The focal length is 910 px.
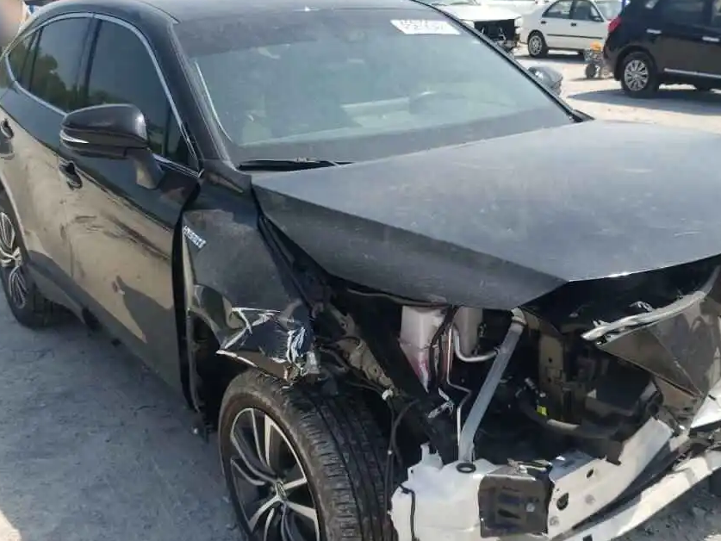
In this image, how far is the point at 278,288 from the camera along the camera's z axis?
282cm

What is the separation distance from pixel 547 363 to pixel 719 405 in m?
0.65

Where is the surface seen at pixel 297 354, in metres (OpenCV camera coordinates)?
(-0.18, 0.25, 2.67)

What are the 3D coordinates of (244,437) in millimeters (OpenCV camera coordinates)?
(-410, 591, 3244)

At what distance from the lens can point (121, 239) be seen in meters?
3.84

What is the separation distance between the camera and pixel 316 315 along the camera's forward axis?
2.78 meters

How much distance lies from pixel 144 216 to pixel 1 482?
137 centimetres

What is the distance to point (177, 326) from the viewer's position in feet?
11.5

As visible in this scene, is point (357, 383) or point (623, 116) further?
point (623, 116)

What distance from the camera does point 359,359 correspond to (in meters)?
2.84

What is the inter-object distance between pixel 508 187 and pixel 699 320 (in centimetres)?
73

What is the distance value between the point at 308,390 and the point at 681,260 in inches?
47.7

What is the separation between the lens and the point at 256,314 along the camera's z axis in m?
2.79

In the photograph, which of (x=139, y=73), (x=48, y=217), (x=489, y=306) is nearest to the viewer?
(x=489, y=306)

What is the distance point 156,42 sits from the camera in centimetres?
378

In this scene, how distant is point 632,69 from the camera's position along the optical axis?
561 inches

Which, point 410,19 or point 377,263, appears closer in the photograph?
point 377,263

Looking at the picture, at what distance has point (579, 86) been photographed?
16.0 meters

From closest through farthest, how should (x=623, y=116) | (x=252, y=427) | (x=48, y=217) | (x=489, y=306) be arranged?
(x=489, y=306) → (x=252, y=427) → (x=48, y=217) → (x=623, y=116)

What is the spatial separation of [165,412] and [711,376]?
2781 millimetres

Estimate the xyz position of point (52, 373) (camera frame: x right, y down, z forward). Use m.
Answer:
(-1.68, 0.56, 5.08)

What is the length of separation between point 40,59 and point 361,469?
3305mm

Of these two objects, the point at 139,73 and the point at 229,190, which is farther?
the point at 139,73
